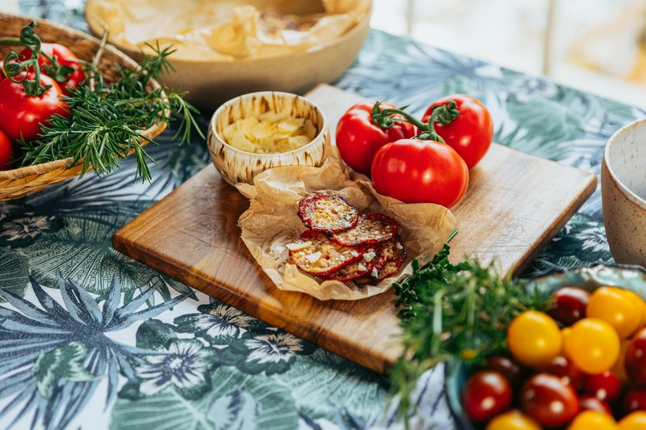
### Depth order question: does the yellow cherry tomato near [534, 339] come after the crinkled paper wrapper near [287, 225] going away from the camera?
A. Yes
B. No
B

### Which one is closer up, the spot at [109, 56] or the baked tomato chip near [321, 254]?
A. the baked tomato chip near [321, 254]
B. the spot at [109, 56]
A

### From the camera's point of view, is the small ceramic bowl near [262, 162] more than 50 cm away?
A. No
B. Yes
B

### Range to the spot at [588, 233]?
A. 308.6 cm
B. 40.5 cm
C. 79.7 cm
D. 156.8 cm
C

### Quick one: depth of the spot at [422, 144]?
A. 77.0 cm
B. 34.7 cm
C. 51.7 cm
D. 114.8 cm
A

